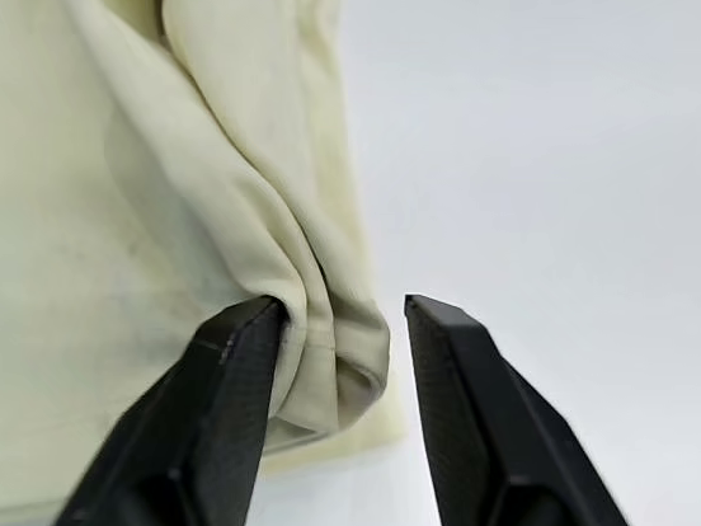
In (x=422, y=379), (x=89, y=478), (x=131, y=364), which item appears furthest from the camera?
(x=131, y=364)

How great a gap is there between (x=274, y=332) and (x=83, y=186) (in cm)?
8.2

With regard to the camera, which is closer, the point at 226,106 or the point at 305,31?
the point at 226,106

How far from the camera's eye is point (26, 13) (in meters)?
0.133

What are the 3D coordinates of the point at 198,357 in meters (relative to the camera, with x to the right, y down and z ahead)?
(-0.026, 0.016, 0.065)

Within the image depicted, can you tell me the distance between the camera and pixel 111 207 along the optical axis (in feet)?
0.372

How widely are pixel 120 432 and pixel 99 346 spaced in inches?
2.29

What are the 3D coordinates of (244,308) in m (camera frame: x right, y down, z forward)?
(-0.022, 0.009, 0.078)

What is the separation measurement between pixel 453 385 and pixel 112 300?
3.78 inches

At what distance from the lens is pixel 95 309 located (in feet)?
0.355

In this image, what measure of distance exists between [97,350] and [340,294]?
7.0cm

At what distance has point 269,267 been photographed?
0.094 m

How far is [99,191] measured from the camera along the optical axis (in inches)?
4.53

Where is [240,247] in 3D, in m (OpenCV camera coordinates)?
(-0.027, -0.004, 0.095)

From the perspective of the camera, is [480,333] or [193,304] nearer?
[480,333]

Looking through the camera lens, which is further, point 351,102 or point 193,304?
point 351,102

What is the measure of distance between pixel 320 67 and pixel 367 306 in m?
0.103

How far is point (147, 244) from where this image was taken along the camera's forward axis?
11.0 centimetres

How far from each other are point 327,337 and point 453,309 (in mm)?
33

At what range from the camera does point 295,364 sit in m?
0.092

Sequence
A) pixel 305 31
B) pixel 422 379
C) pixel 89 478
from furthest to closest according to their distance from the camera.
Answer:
pixel 305 31
pixel 422 379
pixel 89 478

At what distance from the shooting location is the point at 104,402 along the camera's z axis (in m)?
0.103

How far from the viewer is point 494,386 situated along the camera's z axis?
2.40 inches
